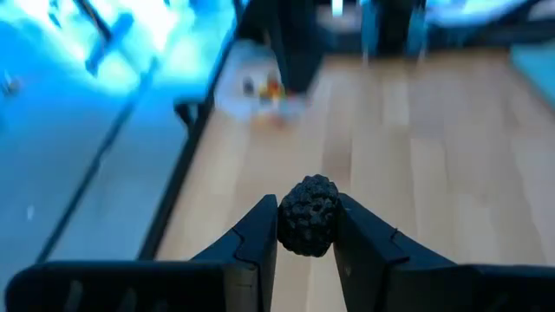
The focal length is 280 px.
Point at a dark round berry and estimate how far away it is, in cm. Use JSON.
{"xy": [310, 204], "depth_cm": 9.7}
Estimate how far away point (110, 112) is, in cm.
204.6
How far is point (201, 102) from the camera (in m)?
0.573
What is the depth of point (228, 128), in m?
0.553
